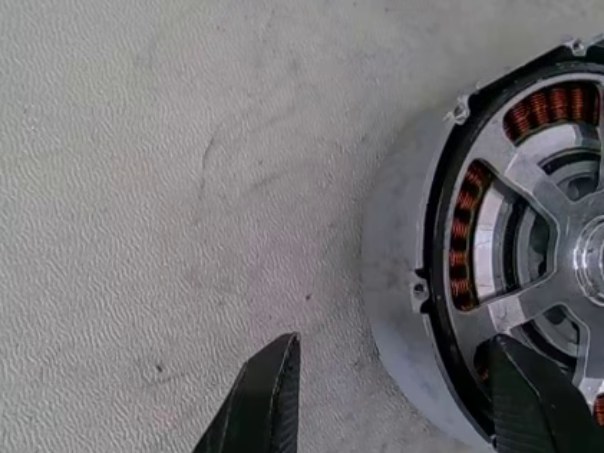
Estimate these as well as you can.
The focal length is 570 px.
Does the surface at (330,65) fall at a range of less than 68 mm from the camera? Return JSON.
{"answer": false}
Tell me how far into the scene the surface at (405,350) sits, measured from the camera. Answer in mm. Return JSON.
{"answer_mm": 112}
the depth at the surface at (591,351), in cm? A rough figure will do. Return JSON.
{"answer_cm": 11}
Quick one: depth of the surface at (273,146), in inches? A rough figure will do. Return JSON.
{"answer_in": 5}
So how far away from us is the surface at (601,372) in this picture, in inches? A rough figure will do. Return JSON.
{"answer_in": 5}
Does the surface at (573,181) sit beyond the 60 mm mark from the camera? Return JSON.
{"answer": true}
